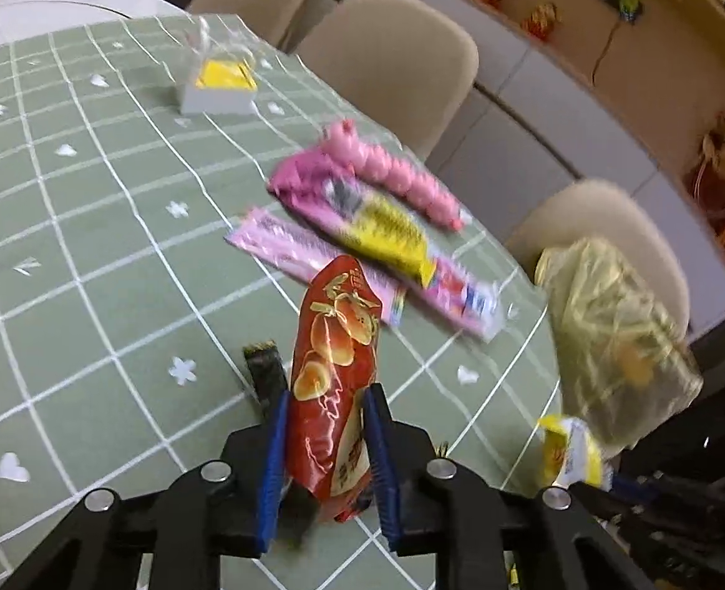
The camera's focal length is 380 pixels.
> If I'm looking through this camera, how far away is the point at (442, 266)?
11.6 in
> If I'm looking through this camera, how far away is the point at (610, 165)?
29.6 in
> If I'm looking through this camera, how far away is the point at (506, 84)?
32.0 in
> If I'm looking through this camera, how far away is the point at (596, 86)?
34.1 in
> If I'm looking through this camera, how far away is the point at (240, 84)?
11.0 in
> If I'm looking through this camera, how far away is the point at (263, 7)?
35.1 in
